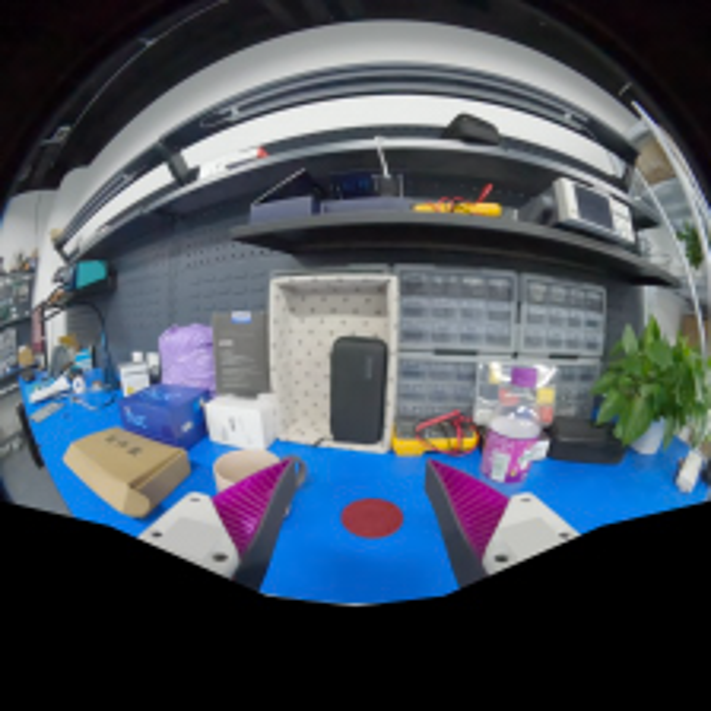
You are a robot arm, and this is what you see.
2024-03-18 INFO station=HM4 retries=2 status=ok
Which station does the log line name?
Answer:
HM4
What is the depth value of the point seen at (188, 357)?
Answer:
60.4 cm
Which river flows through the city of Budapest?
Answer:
The Danube flows through Budapest.
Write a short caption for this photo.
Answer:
Fisheye view of a cluttered workbench from a gripper
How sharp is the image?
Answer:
Somewhat soft and low in detail
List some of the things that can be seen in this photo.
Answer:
Boxes, a bottle, a potted plant, drawers, shelves, gripper fingers
